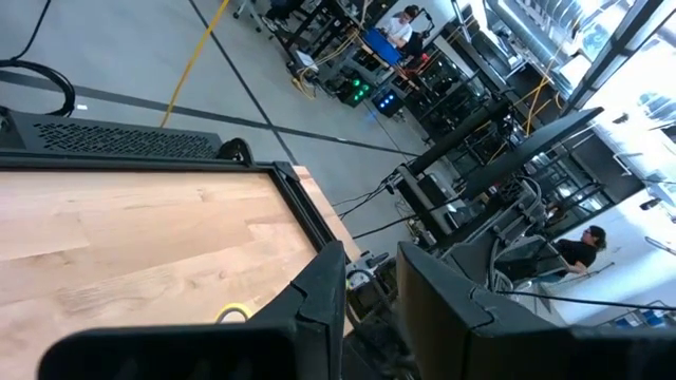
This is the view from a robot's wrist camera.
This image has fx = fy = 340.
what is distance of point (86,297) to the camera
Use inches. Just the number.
14.7
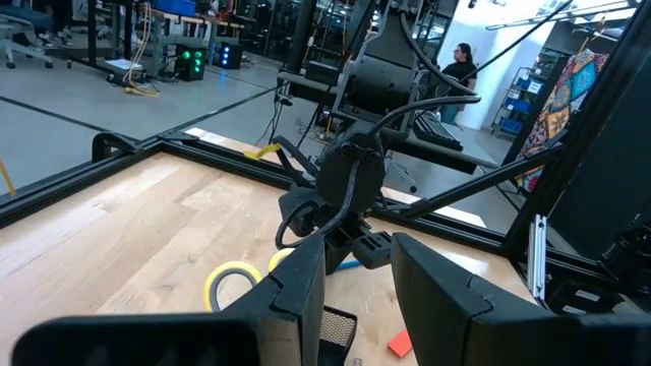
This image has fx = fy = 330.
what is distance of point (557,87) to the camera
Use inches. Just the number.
139.9
